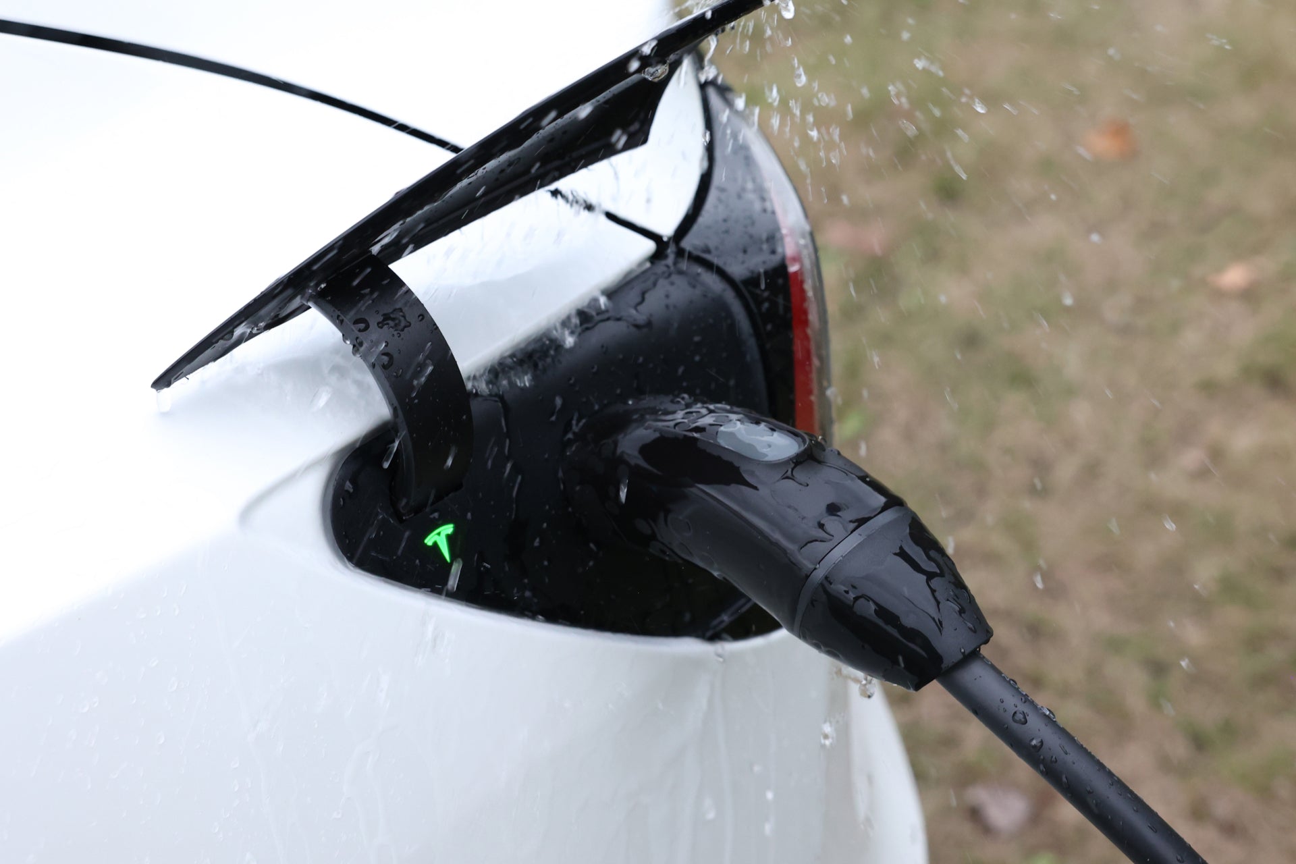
Q: Based on this photo, what's the distance between the red taillight at pixel [800, 298] and the surface at [175, 267] in inches?
A: 10 in
Q: What's the depth of the surface at [339, 459] in this frame in inches?
A: 24 in
Q: From where the camera sits, does the surface at [175, 267] lie nearer than the red taillight at pixel [800, 298]? True or false?
A: true
Q: Give the depth of the surface at [540, 235] relative to the camera. Report lengths in inches.
A: 26 in
